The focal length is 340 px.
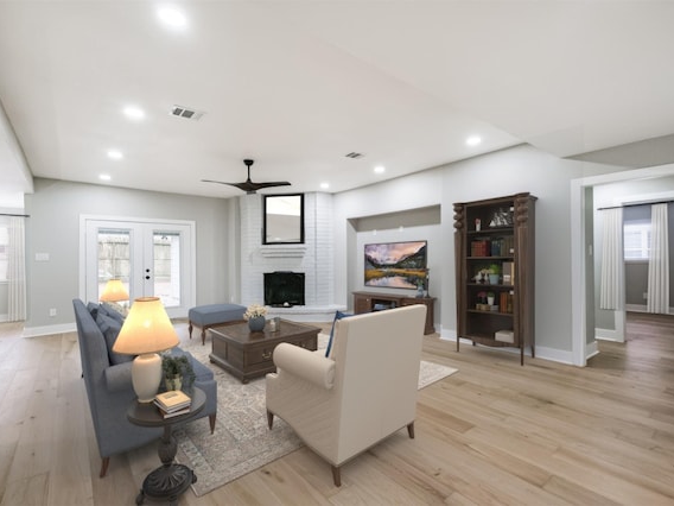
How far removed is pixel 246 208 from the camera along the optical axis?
24.6 ft

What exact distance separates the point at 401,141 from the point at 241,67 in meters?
2.28

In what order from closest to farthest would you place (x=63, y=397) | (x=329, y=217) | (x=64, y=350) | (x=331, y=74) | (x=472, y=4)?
(x=472, y=4)
(x=331, y=74)
(x=63, y=397)
(x=64, y=350)
(x=329, y=217)

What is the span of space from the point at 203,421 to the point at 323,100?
2935 mm

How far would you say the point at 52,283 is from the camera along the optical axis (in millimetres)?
6124

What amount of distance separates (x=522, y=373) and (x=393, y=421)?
2.29m

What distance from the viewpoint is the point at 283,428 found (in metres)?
2.60

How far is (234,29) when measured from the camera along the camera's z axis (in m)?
2.14

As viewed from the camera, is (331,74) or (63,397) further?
(63,397)

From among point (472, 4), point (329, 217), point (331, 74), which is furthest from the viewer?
point (329, 217)

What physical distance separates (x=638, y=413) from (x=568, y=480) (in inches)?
55.9

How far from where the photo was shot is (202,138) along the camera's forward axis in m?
4.10

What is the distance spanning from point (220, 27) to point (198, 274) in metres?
6.49

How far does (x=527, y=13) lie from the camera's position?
175 centimetres

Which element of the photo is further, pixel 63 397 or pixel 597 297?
pixel 597 297

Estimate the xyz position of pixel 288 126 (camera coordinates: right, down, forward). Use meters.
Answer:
(-0.53, -1.40, 3.76)

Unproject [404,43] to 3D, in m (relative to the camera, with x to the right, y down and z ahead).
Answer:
(0.39, -1.23, 1.98)

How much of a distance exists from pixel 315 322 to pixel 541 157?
483 cm

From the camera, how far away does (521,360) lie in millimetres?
4029

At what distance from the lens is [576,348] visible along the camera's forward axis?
400cm

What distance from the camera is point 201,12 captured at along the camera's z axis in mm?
1987

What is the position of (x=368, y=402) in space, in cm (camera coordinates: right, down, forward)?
(19, 91, 207)

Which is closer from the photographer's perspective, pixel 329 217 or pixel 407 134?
pixel 407 134
